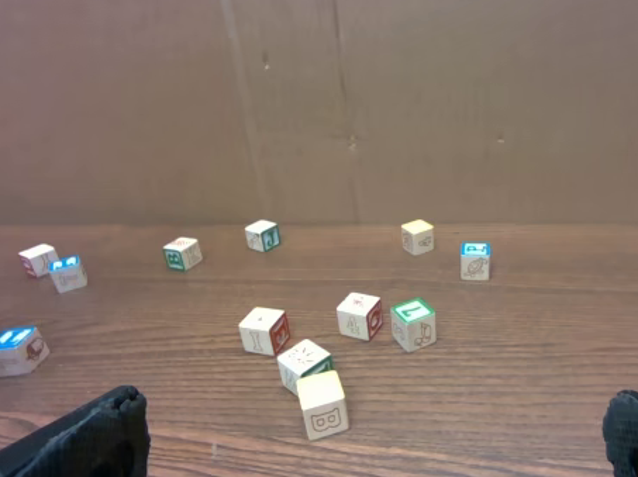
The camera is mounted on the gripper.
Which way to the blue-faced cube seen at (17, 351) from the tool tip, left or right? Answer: Left.
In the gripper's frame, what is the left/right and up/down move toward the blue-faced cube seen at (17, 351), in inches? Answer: Move 12.7 inches left and 6.9 inches down.
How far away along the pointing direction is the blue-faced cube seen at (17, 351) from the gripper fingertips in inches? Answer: Around 9.6 inches forward.
